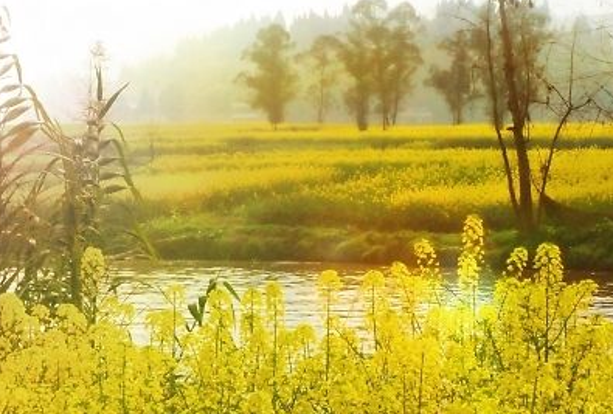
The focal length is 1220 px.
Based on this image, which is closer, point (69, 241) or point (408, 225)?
point (69, 241)

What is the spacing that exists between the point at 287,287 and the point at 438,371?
439 inches

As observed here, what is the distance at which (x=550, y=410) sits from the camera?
19.6ft

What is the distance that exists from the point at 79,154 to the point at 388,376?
2.87m

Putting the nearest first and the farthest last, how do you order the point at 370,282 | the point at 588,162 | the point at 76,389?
1. the point at 76,389
2. the point at 370,282
3. the point at 588,162

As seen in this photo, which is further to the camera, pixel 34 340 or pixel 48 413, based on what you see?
pixel 34 340

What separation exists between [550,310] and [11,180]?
128 inches

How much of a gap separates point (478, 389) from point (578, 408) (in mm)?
487

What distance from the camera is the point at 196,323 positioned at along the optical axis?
289 inches

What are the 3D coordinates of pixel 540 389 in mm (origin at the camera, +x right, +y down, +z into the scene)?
(984, 769, 5143)

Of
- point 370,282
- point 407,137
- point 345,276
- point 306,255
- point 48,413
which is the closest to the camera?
point 48,413

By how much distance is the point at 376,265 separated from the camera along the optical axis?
21.7 m

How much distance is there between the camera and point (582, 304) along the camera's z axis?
7.40 metres

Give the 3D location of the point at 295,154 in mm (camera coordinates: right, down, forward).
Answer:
(-333, -1615, 37477)

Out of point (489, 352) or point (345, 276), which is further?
point (345, 276)

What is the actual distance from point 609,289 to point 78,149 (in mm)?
10520

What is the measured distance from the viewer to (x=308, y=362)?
6.17 m

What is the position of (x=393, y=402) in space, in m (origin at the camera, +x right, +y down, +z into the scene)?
(0.34, 0.76, 4.78)

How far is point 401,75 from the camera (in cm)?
5979

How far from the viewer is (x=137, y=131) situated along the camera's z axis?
52.5m

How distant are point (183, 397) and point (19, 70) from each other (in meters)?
2.32

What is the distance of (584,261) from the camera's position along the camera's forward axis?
19.6 m

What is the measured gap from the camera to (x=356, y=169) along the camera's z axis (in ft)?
102
